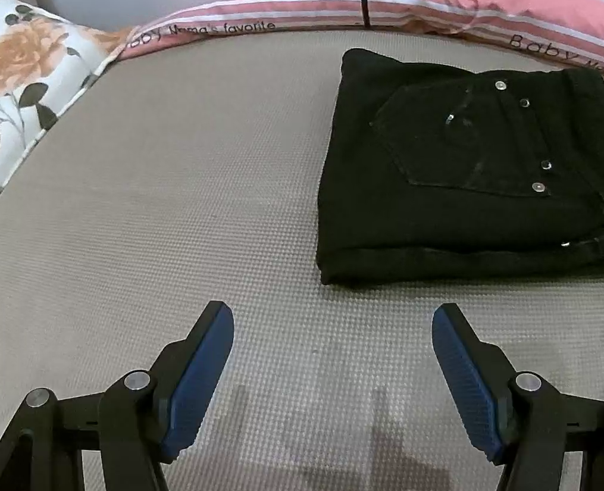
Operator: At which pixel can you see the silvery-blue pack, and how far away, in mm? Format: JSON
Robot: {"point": null, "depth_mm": null}
Operator: Now find how far the surface at (219, 330) is from the black pants seen at (484, 178). (Unit: mm) Format: JSON
Robot: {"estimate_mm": 212}
Operator: distance from camera to the long pink pillow seen at (508, 11)? (Unit: mm) Format: JSON
Robot: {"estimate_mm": 305}
Operator: Are the camera and the surface at (422, 16) separated by more than 150 mm? Format: JSON
Robot: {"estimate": true}
Operator: Depth reading at the beige textured bed seen at (151, 225)? (Unit: mm) Format: JSON
Robot: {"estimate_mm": 299}
Operator: I'm trying to tell which is farther from the camera, the surface at (461, 37) or the surface at (84, 367). Format: JSON
Robot: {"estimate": "surface at (461, 37)"}
